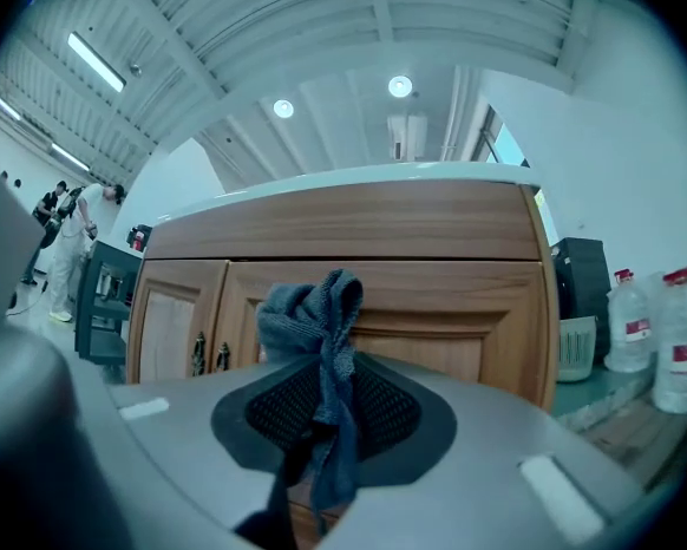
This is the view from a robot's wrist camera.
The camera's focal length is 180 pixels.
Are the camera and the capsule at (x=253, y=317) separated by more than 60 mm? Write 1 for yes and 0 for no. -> not visible
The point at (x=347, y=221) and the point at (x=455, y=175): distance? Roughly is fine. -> 107 mm
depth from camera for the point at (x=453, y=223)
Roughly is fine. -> 121 mm
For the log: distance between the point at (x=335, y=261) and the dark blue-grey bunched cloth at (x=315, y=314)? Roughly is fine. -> 48 mm
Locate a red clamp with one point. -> no red clamp in view
